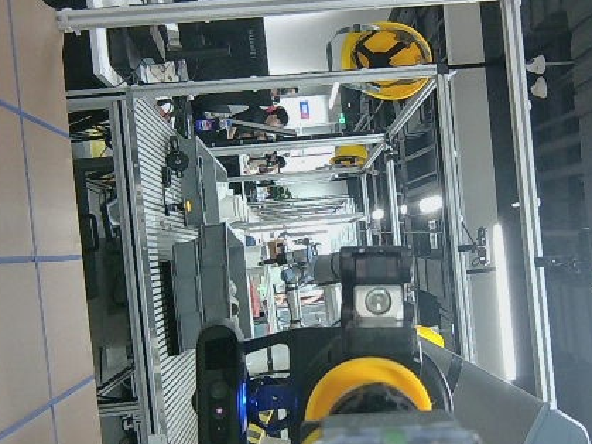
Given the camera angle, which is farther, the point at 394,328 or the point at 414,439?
the point at 394,328

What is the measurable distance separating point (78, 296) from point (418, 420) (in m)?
1.237

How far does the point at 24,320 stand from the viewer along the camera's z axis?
104.0 centimetres

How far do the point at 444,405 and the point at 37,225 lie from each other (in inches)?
40.42

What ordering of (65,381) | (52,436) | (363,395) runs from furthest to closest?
(65,381) > (52,436) > (363,395)

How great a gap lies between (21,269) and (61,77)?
45.9 cm

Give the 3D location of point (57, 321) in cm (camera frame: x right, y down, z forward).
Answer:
(-41.7, 17.6, 117.4)

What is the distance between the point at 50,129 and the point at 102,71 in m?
0.451

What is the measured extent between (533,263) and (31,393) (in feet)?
3.018

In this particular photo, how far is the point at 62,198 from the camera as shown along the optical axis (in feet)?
4.183

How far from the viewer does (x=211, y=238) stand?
196.9 cm

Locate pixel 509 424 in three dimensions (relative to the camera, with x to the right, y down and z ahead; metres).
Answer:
(0.137, 0.130, 0.405)

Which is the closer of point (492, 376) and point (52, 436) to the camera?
point (492, 376)

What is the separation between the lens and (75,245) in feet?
4.309

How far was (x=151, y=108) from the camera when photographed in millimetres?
1929

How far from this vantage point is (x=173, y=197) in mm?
2098

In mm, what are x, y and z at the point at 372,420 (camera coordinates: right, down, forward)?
(18, 47, 150)

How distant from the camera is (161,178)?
198.8 centimetres

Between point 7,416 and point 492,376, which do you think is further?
point 7,416

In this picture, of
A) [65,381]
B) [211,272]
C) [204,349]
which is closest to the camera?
[204,349]

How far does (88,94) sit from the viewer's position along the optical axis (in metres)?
1.708

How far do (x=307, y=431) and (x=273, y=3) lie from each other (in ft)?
3.954

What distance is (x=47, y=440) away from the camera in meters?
1.080
